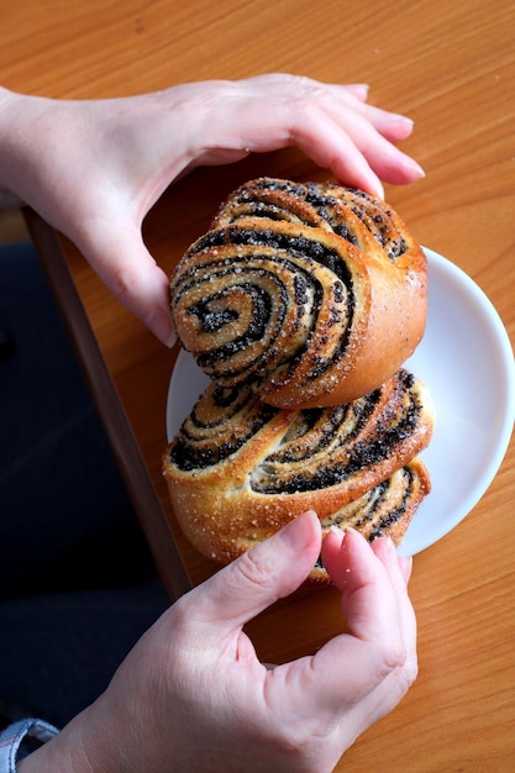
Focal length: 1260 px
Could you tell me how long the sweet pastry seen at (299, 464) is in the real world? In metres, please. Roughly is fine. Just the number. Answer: 0.11
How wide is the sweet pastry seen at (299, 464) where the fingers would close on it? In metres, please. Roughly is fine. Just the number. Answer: 0.07
